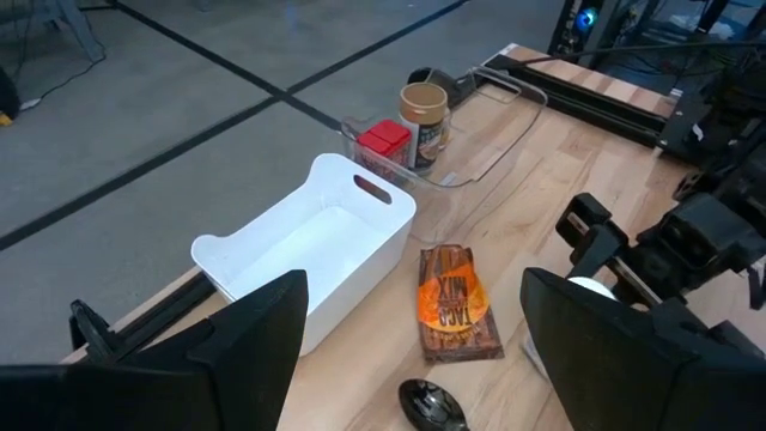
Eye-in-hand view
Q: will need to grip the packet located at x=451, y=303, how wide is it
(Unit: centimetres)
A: about 8.1 cm
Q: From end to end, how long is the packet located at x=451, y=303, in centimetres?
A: about 12.1 cm
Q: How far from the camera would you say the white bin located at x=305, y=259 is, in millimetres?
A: about 447 mm
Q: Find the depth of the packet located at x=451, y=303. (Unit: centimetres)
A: about 41.4 cm
